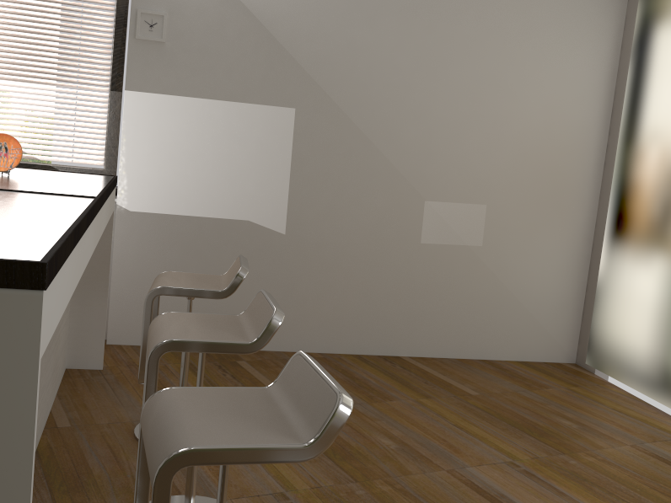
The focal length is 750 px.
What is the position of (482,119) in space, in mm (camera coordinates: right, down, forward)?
(1026, -925, 5231)

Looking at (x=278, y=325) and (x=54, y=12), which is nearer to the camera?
(x=278, y=325)

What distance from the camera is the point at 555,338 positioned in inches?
222

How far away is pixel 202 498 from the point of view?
291 centimetres

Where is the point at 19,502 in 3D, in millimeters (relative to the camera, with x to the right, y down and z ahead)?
(-614, 488, 1447)

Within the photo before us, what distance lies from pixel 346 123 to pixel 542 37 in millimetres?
1531

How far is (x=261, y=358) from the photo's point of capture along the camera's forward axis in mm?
4922

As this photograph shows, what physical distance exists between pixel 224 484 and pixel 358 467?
166 centimetres

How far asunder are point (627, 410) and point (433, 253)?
159 cm

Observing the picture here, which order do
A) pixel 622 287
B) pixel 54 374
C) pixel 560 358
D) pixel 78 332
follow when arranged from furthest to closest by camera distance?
pixel 560 358 → pixel 622 287 → pixel 78 332 → pixel 54 374

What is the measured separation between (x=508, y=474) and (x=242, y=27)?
10.2 ft

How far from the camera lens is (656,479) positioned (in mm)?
3642

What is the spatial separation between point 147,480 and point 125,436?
5.11ft

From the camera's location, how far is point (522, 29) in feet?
17.1

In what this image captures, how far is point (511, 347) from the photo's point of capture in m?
5.56

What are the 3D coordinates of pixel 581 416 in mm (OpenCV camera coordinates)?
(1443, 970, 4462)

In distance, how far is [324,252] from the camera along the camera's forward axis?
5104 millimetres

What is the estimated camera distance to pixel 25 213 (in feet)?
6.94

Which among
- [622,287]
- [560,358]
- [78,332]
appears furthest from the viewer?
[560,358]

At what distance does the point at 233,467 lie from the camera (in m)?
3.24

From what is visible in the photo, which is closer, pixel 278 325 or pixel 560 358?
pixel 278 325

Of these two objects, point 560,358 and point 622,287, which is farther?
point 560,358

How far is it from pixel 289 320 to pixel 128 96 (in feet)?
5.96
